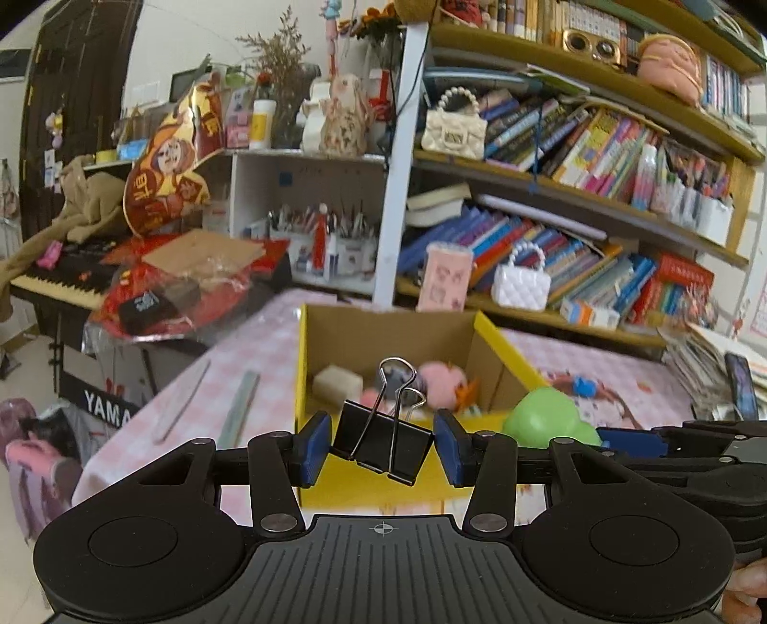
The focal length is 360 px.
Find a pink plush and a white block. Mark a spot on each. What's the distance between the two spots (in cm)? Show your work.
Pink plush: pixel (444, 379), depth ≈ 44.8 cm
White block: pixel (338, 384), depth ≈ 43.6 cm
Gap in the image plane ≈ 13.2 cm
Depth gap = 44.8 - 43.6 = 1.2 cm
Distance = √(gap in the image plane² + depth gap²) = √(13.2² + 1.2²) = 13.3 cm
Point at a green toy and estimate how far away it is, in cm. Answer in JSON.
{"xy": [547, 420], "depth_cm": 19.2}
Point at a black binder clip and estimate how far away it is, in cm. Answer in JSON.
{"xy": [384, 442], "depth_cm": 14.1}
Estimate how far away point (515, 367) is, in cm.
38.1
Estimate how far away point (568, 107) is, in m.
0.587
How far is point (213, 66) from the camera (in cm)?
82.5
